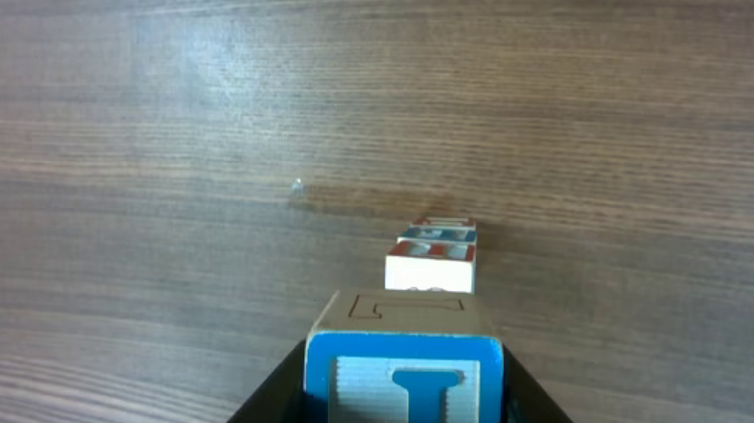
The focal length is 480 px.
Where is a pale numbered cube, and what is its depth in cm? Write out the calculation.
Position in the image: (428, 265)
Endpoints: (385, 264), (474, 267)
Apparent size = sqrt((474 - 385)^2 + (267 - 264)^2) = 89 px
True size: about 3.0 cm
Distance = focal length * true size / apparent size = 480 * 3.0 / 89 = 16.2 cm
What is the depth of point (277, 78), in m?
0.263
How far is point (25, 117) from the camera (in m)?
0.297
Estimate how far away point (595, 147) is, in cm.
23.3
